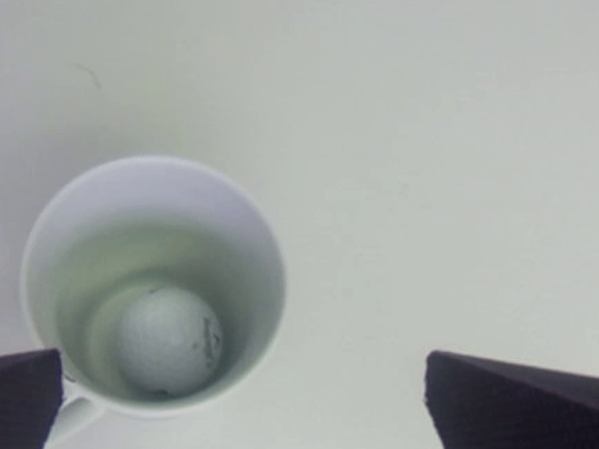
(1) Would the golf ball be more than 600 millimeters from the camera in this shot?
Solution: No.
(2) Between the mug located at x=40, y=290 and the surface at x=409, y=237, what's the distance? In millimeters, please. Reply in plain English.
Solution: I get 194 millimeters.
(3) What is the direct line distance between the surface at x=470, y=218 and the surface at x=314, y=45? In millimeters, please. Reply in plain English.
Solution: Looks like 134 millimeters.
